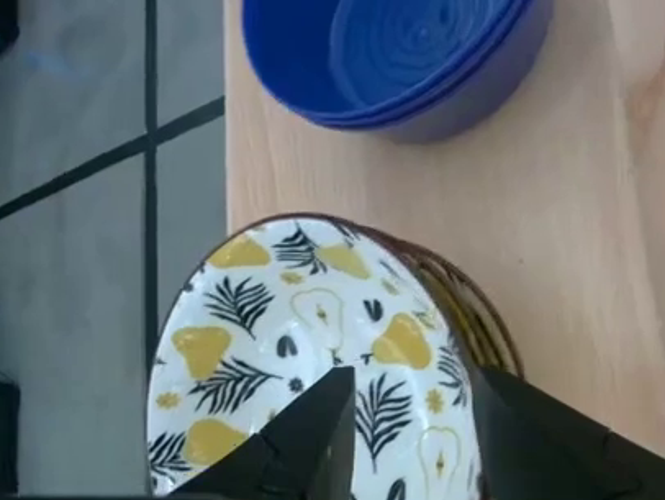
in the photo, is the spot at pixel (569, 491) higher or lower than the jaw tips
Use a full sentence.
The spot at pixel (569, 491) is lower in the photo.

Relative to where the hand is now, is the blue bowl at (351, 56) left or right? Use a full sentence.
The blue bowl at (351, 56) lies to the gripper's left.

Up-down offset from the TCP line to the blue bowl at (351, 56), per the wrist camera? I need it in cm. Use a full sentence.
In the wrist camera image, the vertical offset of the blue bowl at (351, 56) from the gripper's pointing line is 7.7 cm up.

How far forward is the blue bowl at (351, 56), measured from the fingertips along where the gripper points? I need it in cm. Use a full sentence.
Moving straight along its axis, the tool tip reaches the level of the blue bowl at (351, 56) after 15.6 cm.

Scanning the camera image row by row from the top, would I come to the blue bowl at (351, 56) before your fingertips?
Yes.

